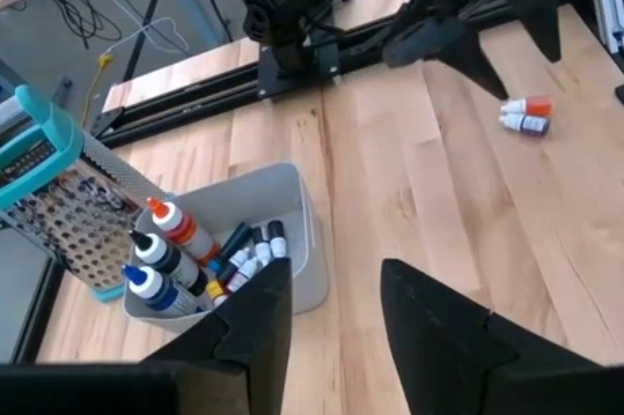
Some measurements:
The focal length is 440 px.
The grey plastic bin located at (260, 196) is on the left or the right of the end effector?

left

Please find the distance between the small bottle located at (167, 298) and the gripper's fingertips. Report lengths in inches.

approximately 13.8 inches

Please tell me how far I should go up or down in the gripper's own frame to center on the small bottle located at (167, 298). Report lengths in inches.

down by 6.8 inches

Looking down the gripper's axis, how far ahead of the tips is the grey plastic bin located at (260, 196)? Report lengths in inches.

approximately 14.3 inches

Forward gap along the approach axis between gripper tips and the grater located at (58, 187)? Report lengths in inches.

approximately 12.4 inches

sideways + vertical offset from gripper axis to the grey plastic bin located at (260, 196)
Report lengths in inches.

left by 2.1 inches, down by 4.0 inches

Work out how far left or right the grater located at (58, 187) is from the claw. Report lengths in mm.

left by 250 millimetres

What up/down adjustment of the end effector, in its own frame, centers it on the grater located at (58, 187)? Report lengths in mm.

down by 75 millimetres

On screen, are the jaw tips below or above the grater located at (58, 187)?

below

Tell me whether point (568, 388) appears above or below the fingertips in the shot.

below

